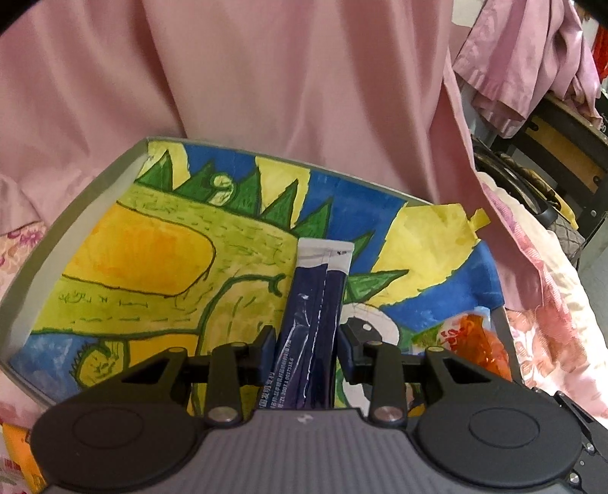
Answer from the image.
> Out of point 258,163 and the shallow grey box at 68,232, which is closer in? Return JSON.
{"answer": "shallow grey box at 68,232"}
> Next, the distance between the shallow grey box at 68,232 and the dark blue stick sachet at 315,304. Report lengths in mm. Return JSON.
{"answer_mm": 196}
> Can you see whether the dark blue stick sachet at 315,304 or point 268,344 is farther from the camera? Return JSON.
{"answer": "dark blue stick sachet at 315,304"}
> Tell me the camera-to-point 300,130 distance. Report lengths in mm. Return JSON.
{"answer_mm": 261}
